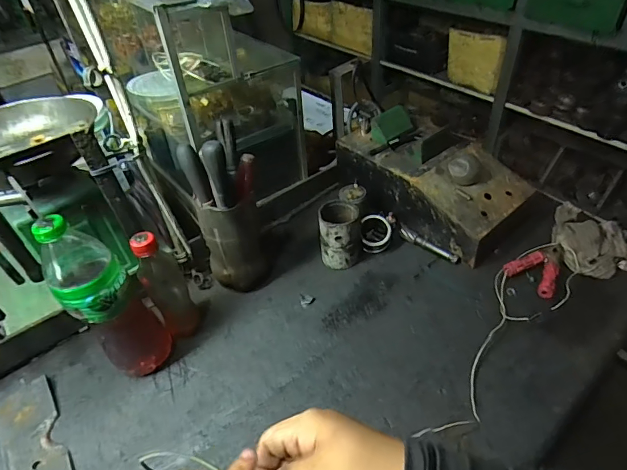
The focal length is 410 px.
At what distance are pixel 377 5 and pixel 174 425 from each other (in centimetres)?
171.0

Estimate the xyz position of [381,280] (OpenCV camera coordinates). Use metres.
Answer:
(0.118, 0.078, 0.711)

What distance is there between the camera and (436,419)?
0.54 m

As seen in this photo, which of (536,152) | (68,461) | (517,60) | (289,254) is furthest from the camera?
(536,152)

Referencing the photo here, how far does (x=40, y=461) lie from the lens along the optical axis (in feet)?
1.79

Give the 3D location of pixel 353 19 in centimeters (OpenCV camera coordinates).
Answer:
(18.5, -97.5, 186.5)

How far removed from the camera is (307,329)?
0.65m

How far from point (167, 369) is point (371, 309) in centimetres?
32.1

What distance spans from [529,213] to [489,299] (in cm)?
27.2

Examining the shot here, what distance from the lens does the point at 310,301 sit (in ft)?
2.27

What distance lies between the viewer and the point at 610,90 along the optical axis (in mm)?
1247

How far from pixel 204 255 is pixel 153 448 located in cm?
29.8

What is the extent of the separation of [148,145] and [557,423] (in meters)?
1.00

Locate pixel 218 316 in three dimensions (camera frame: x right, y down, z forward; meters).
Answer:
(-0.152, 0.132, 0.686)

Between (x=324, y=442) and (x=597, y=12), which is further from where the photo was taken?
(x=597, y=12)

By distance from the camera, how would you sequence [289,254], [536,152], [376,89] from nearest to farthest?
[289,254] → [536,152] → [376,89]

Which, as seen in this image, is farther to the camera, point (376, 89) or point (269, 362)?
point (376, 89)

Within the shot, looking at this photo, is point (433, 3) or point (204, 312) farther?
point (433, 3)

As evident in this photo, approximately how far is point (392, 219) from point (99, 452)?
1.888ft

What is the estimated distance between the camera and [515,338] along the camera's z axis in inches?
23.66

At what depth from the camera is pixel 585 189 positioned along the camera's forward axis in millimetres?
1446

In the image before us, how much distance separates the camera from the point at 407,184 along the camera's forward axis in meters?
0.73

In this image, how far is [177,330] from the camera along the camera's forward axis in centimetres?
64.1
